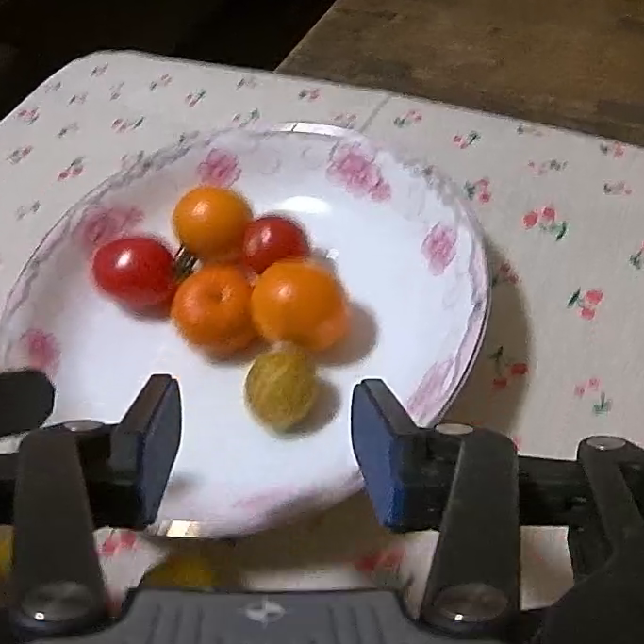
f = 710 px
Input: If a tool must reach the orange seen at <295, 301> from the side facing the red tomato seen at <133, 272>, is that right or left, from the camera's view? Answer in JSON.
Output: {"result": "left"}
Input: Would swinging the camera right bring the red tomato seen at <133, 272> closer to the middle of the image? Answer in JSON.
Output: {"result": "no"}
